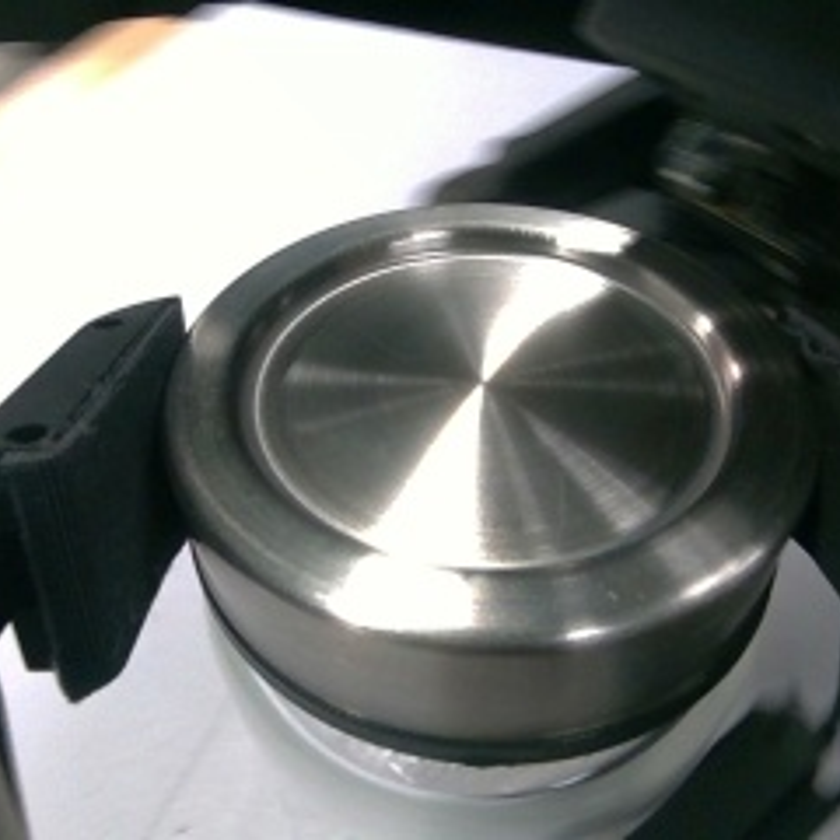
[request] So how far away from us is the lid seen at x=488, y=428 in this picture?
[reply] About 8.7 centimetres.
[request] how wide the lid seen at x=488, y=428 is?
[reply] Around 6.8 centimetres, I'd say.
